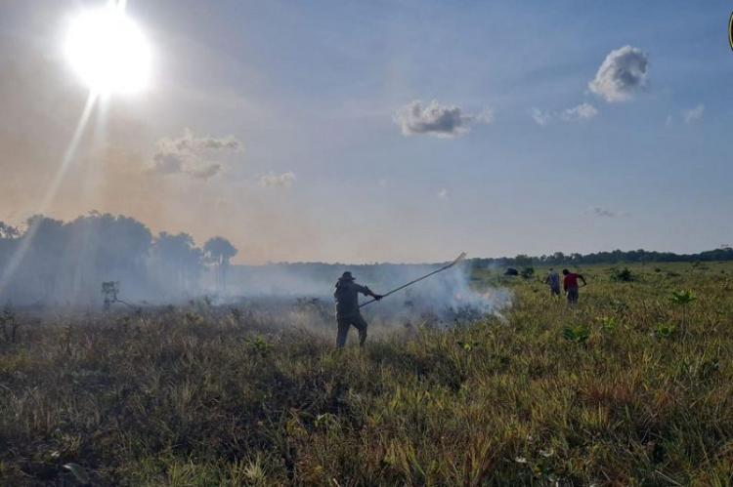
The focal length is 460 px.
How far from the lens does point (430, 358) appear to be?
788 cm

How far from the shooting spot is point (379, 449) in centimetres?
434

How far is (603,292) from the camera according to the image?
1903cm

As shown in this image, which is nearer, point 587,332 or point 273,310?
point 587,332

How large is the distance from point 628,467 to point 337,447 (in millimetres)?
2557

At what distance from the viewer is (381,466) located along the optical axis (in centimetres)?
416

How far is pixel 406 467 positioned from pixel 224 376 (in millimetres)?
4352

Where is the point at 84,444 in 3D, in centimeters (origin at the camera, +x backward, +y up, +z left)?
(-529, -233, 326)

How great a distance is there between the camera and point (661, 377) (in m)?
5.29

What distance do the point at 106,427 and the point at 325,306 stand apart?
1570 cm

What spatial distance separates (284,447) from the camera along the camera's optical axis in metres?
4.99

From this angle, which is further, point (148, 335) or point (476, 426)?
point (148, 335)

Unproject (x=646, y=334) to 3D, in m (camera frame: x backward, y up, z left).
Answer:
(-8.24, -1.64, -5.04)

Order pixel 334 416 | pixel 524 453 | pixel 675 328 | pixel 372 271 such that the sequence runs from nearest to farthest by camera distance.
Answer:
pixel 524 453 < pixel 334 416 < pixel 675 328 < pixel 372 271

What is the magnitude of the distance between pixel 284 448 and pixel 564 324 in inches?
286

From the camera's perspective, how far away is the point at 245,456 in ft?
15.6

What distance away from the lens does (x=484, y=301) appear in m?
20.2

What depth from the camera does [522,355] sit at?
7.32m

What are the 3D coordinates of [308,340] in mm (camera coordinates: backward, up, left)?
(-10242, -2166, 1301)

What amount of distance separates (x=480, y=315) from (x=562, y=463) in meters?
10.5

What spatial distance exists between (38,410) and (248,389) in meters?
2.67

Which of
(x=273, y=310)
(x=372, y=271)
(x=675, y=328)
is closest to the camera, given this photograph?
(x=675, y=328)
